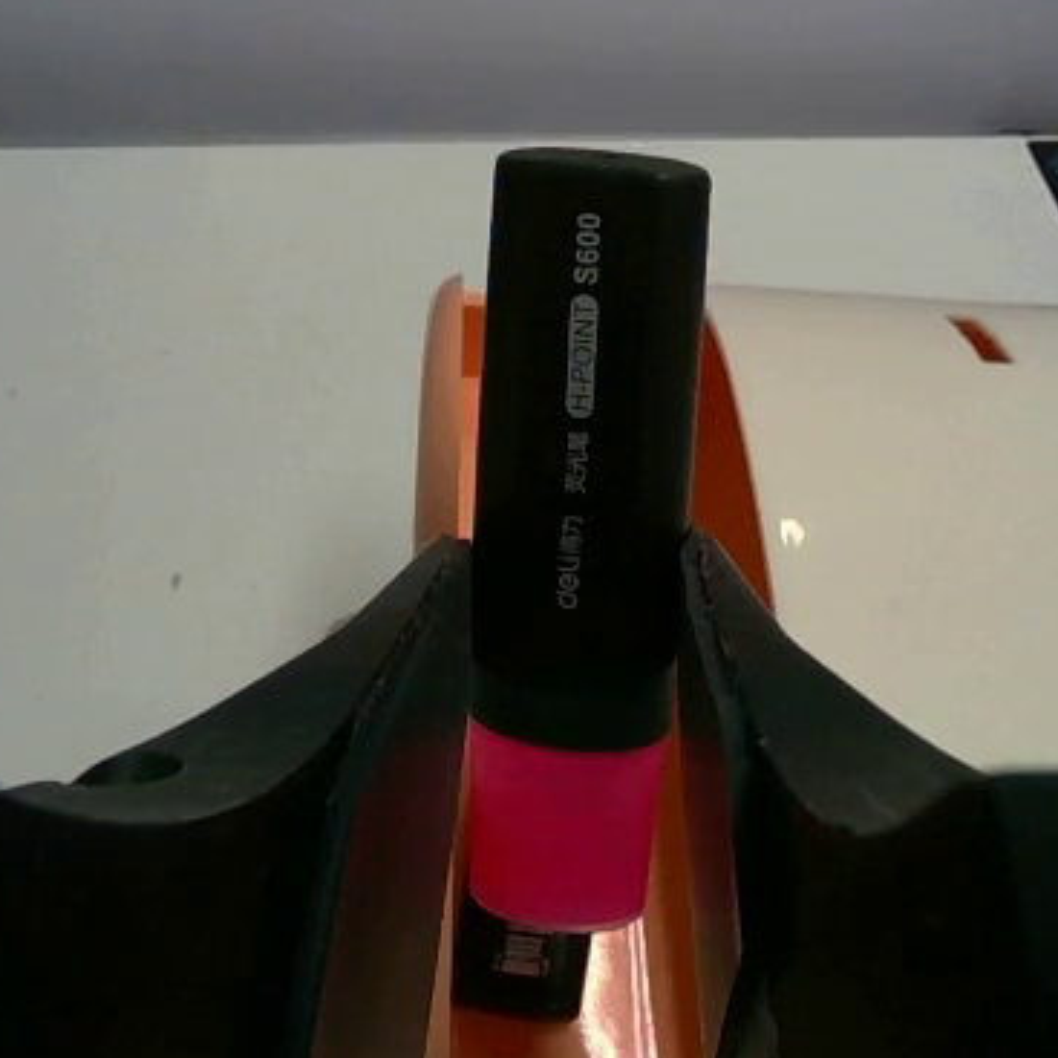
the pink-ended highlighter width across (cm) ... 2.5
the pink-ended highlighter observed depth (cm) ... 12.9
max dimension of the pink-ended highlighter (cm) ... 9.8
